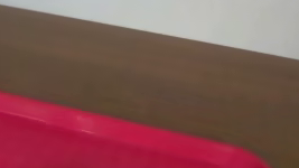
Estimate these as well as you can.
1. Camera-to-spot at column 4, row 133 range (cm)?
36.7 cm
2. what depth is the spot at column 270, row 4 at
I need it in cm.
56.4 cm
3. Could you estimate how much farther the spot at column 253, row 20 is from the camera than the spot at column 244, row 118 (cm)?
14.8 cm
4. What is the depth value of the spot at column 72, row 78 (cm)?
47.4 cm
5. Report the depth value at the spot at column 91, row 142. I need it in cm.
36.9 cm
